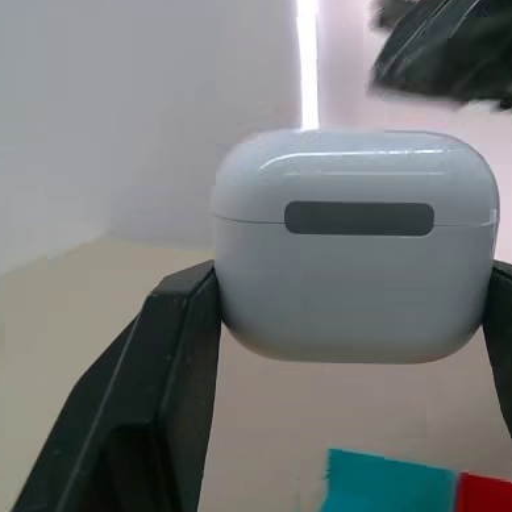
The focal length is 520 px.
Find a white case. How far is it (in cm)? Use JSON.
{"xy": [357, 236], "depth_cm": 8.6}
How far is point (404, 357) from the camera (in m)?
0.093
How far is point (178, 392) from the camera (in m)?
0.065
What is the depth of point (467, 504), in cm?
26.5
